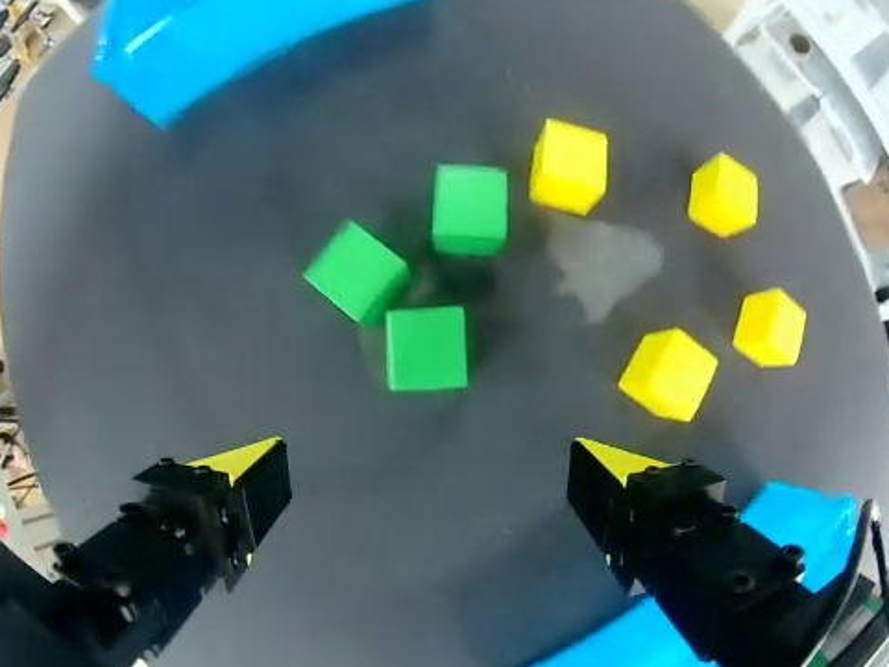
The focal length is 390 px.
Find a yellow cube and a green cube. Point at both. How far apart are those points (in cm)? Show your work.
Yellow cube: pixel (568, 181), depth ≈ 15.6 cm
Green cube: pixel (359, 274), depth ≈ 14.7 cm
Gap in the image plane ≈ 9.5 cm
Depth gap = 15.6 - 14.7 = 0.9 cm
Straight-line distance = √(gap in the image plane² + depth gap²) = √(9.5² + 0.9²) = 9.5 cm
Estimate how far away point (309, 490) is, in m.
0.162
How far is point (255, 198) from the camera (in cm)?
18.2
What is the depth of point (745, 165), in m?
0.180
